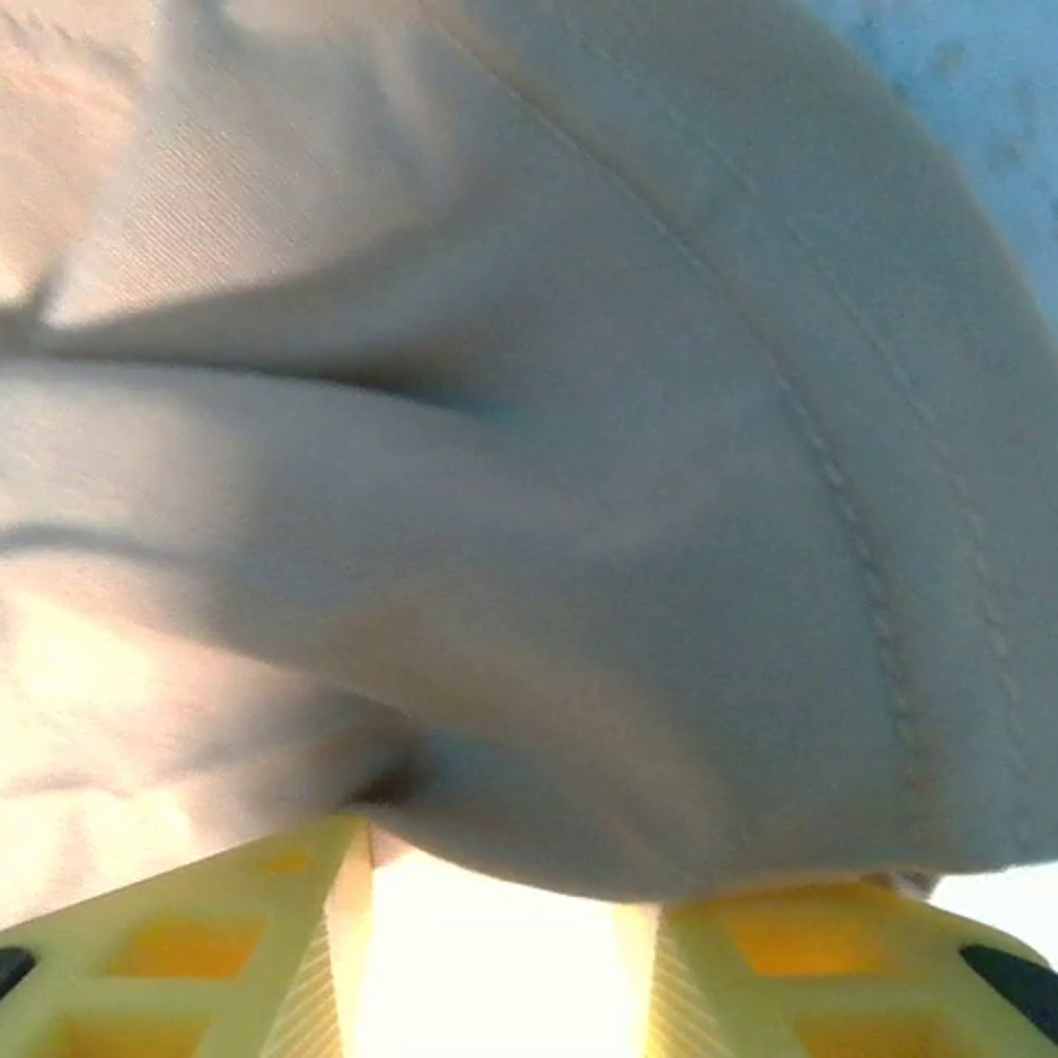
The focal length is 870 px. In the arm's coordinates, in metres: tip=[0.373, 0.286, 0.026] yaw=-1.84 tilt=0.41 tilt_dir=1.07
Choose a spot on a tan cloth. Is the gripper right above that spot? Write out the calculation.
Tan cloth: at (519, 428)
Spot straight below the gripper: (487, 858)
Gap right in the image ≈ 0.001 m
Gap up in the image ≈ 0.046 m
Image right, in the arm's axes = (cos(yaw), sin(yaw)) = (cos(-1.84), sin(-1.84)) = (-0.266, -0.964)
Image up, in the arm's axes = (-sin(yaw), cos(yaw)) = (0.964, -0.266)
Move = gap right * image right + gap up * image up = 0.001 * (-0.266, -0.964) + 0.046 * (0.964, -0.266) = (0.044, -0.013) m
New position = tip + move = (0.373, 0.286) + (0.044, -0.013) = (0.417, 0.273) m
Distance to move = sqrt(0.044^2 + (-0.013)^2) = 0.046 m
Lined up (within 0.02 m)? 0.046 >= 0.02, so no
